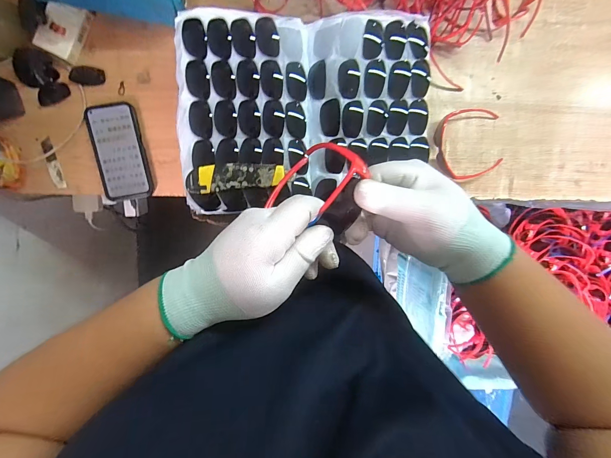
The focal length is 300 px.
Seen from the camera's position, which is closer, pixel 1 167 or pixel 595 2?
pixel 1 167

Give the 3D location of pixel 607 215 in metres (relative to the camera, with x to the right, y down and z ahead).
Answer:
(0.812, -0.037, 0.794)

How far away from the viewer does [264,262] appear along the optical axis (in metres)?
0.210

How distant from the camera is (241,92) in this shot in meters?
0.446

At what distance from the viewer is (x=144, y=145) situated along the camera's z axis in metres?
0.530

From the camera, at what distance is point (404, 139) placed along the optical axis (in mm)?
481

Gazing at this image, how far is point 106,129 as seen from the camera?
51.5cm

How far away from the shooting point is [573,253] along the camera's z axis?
752mm

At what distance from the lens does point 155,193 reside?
54.2 cm

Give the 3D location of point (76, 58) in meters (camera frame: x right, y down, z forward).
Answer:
(-0.387, -0.289, 0.500)

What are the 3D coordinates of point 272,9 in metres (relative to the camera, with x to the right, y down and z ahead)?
(-0.058, -0.391, 0.526)

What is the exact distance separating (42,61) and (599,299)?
54.41 inches

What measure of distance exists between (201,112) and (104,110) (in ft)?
0.654

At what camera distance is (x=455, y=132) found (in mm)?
594

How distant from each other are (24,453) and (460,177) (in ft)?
2.274

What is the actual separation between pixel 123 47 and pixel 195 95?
0.674 feet

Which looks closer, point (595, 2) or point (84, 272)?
point (595, 2)

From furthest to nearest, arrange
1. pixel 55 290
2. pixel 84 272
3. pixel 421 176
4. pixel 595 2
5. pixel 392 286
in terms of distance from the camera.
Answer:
pixel 392 286, pixel 84 272, pixel 55 290, pixel 595 2, pixel 421 176

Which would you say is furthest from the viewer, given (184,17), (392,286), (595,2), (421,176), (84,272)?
(392,286)

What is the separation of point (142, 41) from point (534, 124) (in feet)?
2.523

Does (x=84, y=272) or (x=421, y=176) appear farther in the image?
(x=84, y=272)

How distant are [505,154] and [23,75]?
35.52 inches

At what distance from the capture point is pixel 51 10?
47.9cm
